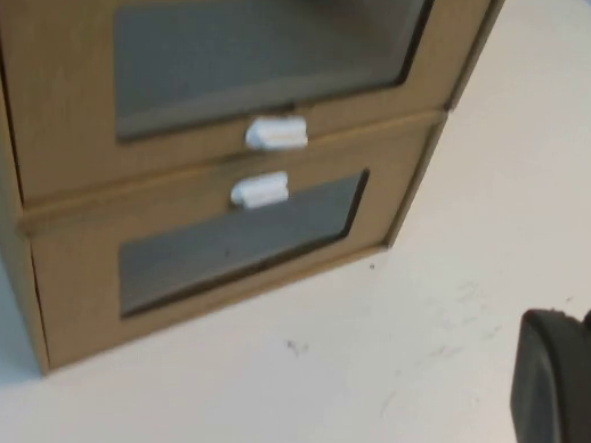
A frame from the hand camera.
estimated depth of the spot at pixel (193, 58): 29.8 centimeters
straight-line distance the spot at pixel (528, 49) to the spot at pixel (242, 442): 58.1 centimeters
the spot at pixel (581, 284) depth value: 54.6 centimeters
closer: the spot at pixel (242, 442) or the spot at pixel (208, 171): The spot at pixel (208, 171)
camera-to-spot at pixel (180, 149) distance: 32.9 centimeters
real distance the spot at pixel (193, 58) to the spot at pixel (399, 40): 11.6 centimeters
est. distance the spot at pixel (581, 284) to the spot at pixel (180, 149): 36.4 centimeters
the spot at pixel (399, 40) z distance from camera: 35.6 centimeters
